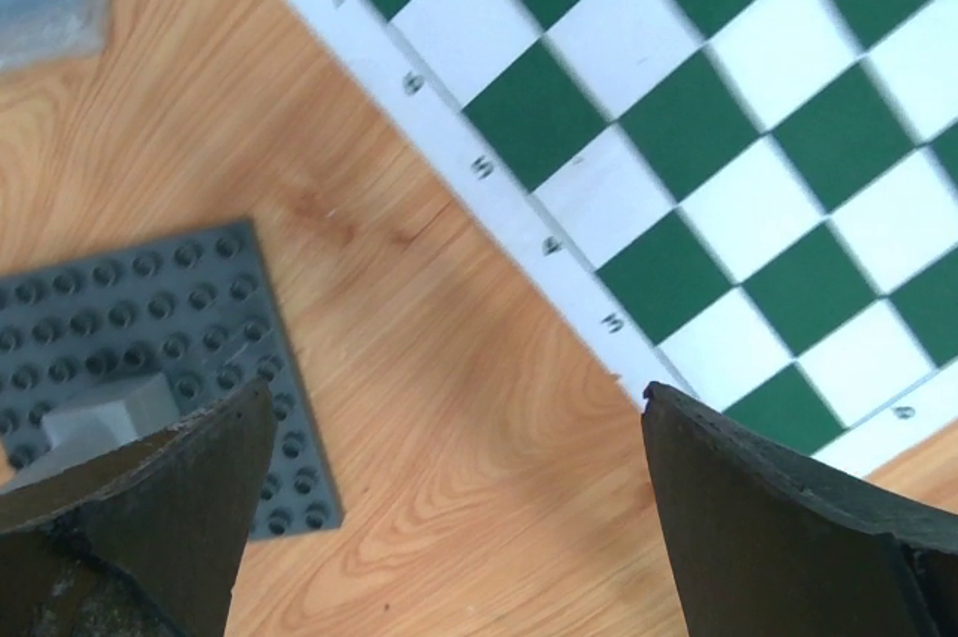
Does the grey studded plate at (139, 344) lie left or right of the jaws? left
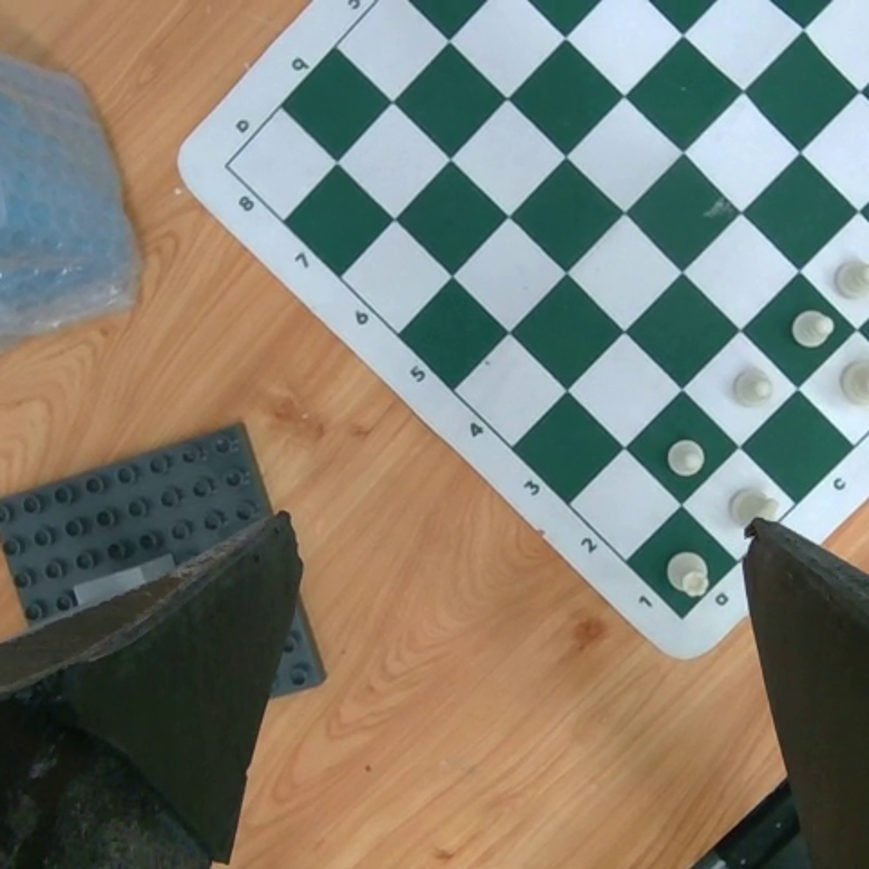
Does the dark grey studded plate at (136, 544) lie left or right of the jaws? left
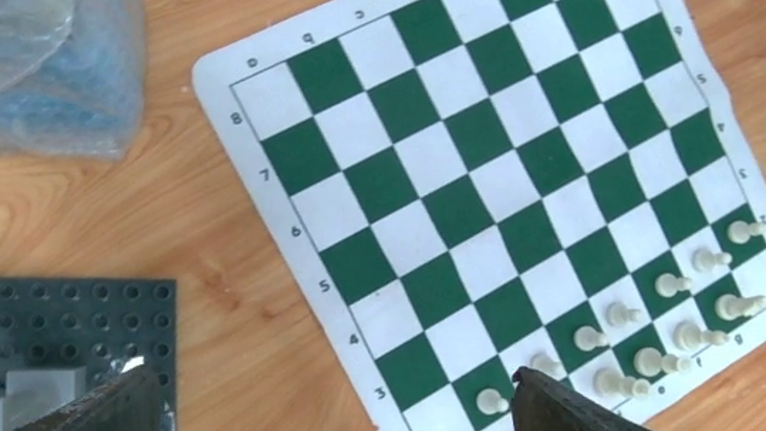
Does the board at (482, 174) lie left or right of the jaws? right
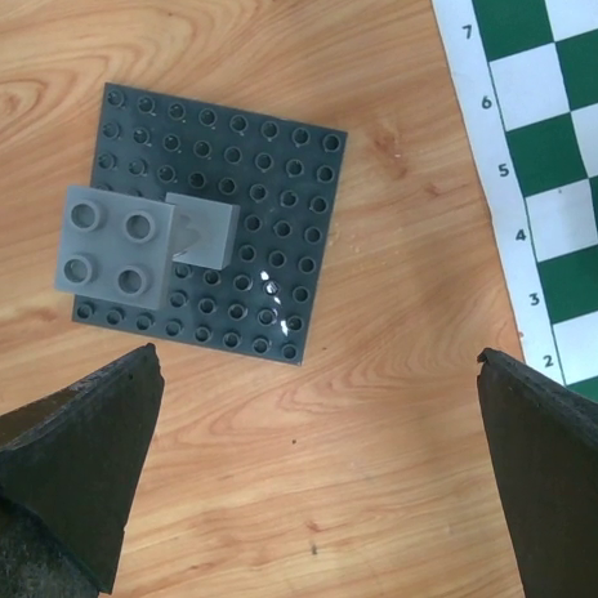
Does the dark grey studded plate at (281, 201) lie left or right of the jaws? left
